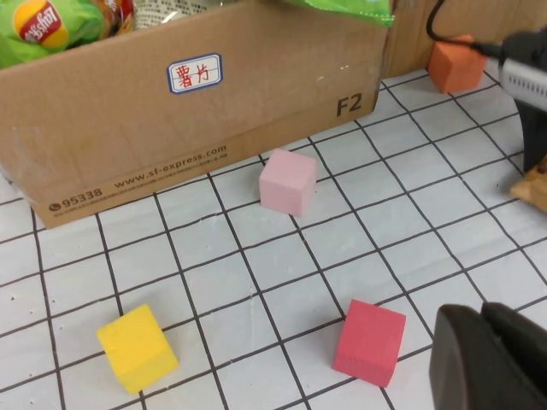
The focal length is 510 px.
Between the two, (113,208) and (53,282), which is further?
(113,208)

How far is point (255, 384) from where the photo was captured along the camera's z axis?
34.0 centimetres

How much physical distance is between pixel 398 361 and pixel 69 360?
22.2 cm

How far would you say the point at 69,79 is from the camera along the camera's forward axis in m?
0.319

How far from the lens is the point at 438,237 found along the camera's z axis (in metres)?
0.403

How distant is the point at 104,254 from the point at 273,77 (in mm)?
189

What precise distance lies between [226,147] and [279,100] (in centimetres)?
5.9

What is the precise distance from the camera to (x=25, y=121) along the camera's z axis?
327 millimetres

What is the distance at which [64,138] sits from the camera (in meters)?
0.350

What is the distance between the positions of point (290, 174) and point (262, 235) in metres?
0.053

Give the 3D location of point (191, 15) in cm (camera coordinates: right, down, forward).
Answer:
(-5.0, -12.3, 32.7)

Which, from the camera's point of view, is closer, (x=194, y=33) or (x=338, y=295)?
(x=194, y=33)

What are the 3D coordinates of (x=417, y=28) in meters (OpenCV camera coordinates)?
(0.134, -0.168, 0.476)

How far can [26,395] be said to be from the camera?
1.124ft

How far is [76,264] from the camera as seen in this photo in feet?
1.315

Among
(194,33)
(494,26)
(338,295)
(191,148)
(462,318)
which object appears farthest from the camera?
(494,26)

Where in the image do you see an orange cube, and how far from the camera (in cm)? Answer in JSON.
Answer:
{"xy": [455, 65], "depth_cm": 47.4}

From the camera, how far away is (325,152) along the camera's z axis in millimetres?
461
